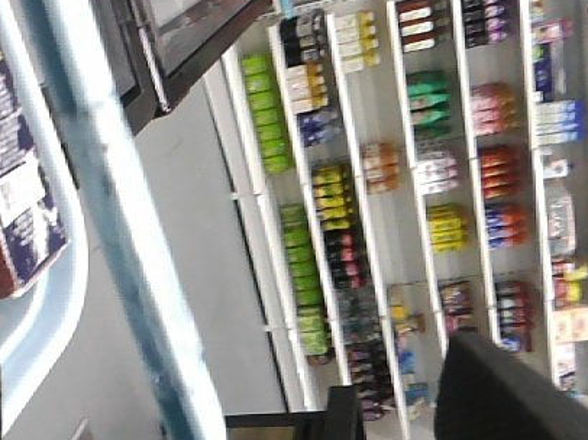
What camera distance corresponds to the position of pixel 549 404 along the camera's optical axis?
9.8 cm

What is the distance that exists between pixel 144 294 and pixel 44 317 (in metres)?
0.146

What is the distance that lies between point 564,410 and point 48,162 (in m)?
0.238

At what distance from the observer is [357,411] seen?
255.1 cm

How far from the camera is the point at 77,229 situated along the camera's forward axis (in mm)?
297

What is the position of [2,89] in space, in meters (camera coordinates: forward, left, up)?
(0.246, 0.104, 0.047)

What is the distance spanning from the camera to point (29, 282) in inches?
10.05

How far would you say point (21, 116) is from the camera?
0.260m

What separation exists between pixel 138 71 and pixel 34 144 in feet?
1.790

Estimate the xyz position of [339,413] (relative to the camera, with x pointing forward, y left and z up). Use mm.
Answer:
(2509, -154, -665)

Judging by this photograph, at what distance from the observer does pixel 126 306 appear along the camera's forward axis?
161mm

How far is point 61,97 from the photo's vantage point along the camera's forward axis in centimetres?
12.5

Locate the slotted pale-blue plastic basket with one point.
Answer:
(128,252)

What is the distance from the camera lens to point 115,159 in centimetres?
12.1
